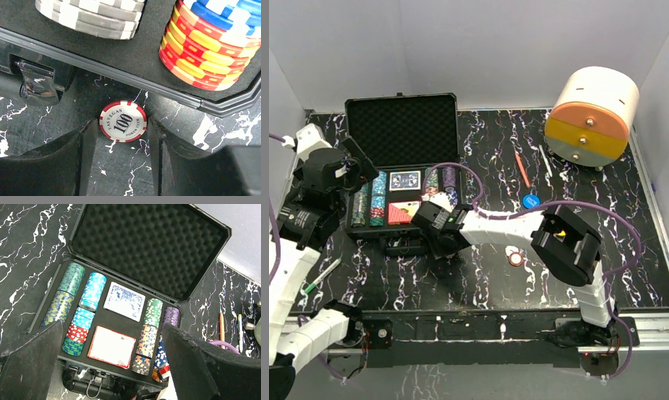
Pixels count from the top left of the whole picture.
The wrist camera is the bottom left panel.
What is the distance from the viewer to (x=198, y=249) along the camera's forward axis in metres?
0.443

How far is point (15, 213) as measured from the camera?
402mm

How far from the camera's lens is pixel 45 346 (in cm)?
10.9

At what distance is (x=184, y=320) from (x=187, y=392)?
45.9cm

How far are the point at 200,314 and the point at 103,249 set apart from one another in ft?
1.203

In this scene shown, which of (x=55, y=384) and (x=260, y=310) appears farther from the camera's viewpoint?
(x=260, y=310)

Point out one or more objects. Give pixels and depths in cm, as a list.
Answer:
- red-edged deck (111, 347): 36.4 cm
- blue card deck (124, 301): 40.5 cm

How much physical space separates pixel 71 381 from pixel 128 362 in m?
0.123

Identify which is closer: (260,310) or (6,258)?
(6,258)

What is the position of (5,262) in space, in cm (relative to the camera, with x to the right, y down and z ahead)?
(-27.8, -8.8, 36.7)

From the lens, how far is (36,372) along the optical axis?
96 millimetres

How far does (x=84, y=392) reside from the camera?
0.358m

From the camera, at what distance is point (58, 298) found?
336mm

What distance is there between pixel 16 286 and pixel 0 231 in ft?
0.458

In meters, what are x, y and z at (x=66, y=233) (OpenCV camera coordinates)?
(-0.166, -0.177, 0.446)

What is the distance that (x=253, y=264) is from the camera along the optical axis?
0.687 metres

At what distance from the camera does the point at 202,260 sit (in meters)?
0.459

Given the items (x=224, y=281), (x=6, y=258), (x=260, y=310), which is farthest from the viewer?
(x=260, y=310)
